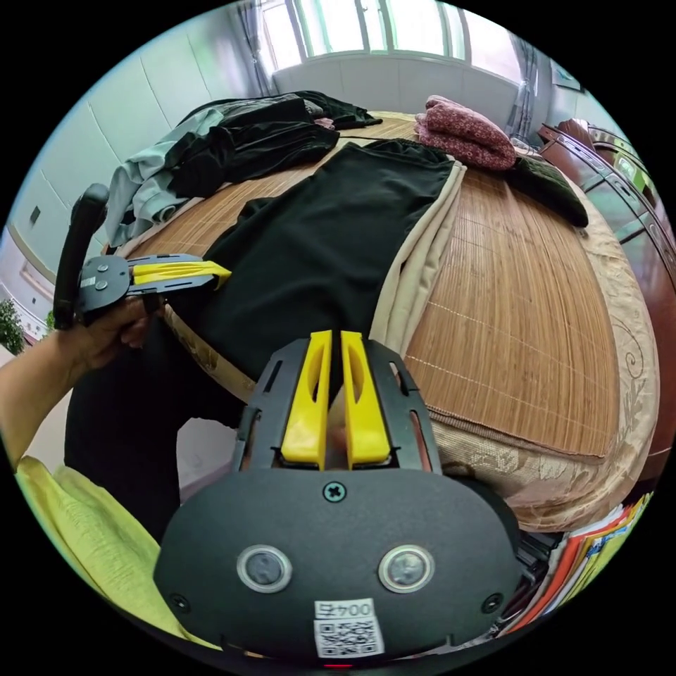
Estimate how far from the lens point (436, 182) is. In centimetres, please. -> The camera is 22.8 centimetres from point (436, 182).
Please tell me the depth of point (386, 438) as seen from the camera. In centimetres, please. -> I'd say 6.4 centimetres.
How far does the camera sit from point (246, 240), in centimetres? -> I'd estimate 23.6 centimetres.
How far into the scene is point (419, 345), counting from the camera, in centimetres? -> Its depth is about 17.3 centimetres.
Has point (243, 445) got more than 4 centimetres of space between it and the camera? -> Yes
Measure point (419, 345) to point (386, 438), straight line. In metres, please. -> I'd say 0.127 metres.
